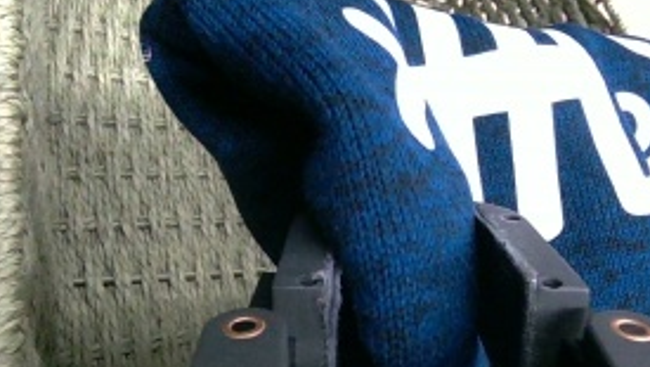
1. Can you measure pixel (315, 275) to pixel (412, 169) (centimetres)? Round it. Just the number.
2
2. Depth reading at pixel (299, 353) (centimetres)? Round it. Just the number.
7
3. Check if pixel (589, 136) is closer to camera than pixel (374, 119).
No.
4. What depth does the camera see the sweater @ (429, 166) at (centimetres)? Round it. Just the number.
9
5. What is the depth value of pixel (412, 169) (centimetres)? Round it. Just the number.
8
